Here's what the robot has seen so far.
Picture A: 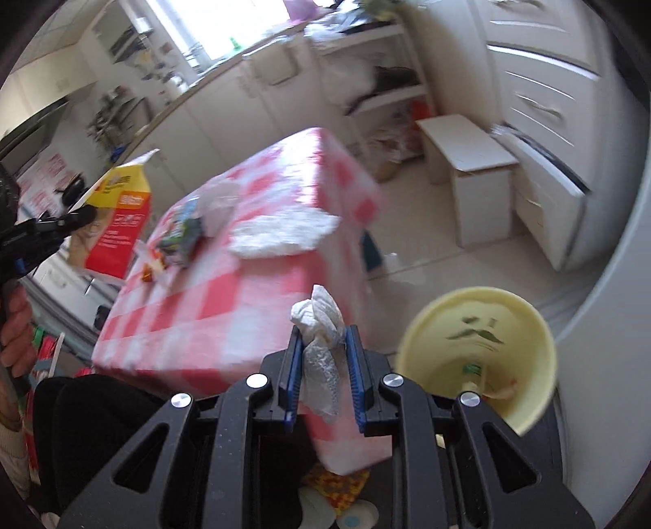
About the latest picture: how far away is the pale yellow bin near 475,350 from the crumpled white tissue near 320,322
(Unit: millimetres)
430 mm
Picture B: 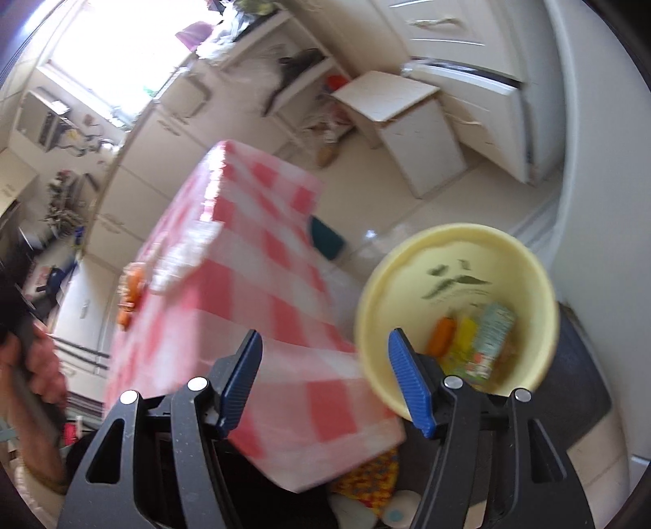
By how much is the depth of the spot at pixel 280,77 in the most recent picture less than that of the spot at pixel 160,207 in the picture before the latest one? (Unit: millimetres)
692 mm
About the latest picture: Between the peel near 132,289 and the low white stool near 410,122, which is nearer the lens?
The peel
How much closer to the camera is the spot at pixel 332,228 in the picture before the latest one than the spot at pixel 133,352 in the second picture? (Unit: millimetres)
46 mm
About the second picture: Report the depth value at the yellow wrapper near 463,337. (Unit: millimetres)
358 mm
